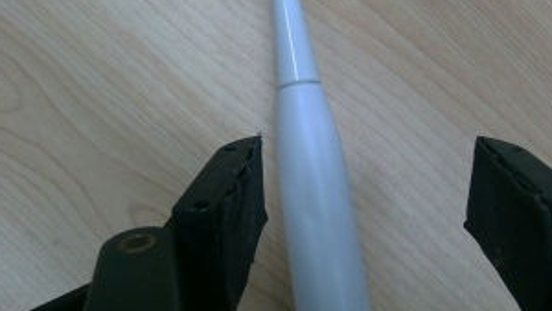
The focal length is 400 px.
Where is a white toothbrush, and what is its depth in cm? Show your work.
Location: (313, 186)
Edge pixels: (278, 145), (337, 136)
Span in pixels = sqrt((337 - 278)^2 + (145 - 136)^2) = 60 px
True span ≈ 2.0 cm
Depth = focal length * true span / span in pixels = 400 * 2.0 / 60 = 13.3 cm
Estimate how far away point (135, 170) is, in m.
0.14
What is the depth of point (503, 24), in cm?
17.0
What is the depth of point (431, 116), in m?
0.16
